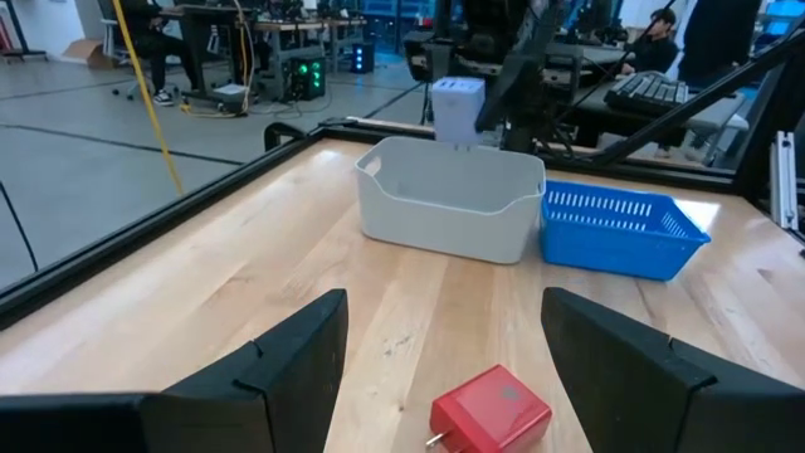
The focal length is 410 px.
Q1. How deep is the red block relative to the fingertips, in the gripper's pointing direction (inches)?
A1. about 3.5 inches

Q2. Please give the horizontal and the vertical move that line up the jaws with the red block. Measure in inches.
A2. right 1.5 inches / down 4.8 inches

